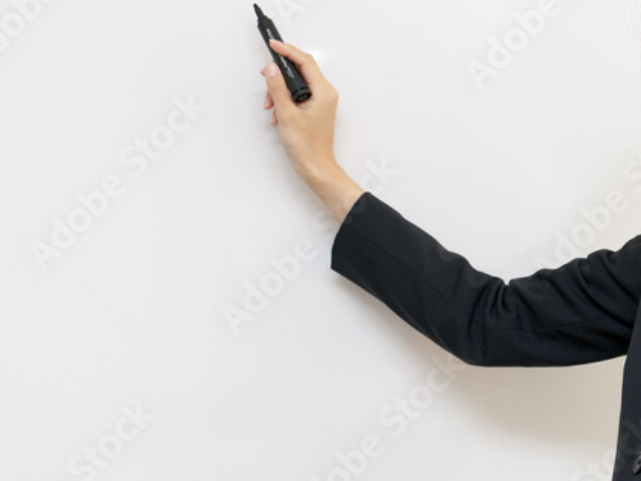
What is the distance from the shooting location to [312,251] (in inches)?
45.2

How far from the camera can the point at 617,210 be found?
115 cm

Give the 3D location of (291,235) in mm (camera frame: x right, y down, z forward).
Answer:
(-30, -5, 1150)

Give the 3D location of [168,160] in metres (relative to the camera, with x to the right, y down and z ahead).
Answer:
(-0.16, -0.09, 1.15)

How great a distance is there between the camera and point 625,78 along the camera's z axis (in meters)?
1.13

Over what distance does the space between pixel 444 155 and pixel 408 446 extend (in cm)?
33

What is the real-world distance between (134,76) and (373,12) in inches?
10.7

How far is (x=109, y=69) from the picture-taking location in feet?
3.78

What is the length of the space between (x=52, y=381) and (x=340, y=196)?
0.38 meters

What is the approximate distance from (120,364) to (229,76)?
340 mm

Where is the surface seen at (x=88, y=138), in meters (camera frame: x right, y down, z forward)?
(-0.25, -0.11, 1.16)

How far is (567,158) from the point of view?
3.74 feet

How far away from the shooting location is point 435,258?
107 centimetres

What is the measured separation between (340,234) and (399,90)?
0.18 meters

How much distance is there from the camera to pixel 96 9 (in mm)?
1151

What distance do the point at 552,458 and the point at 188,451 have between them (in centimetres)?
41

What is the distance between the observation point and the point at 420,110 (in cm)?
114

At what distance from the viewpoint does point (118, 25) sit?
1150 mm
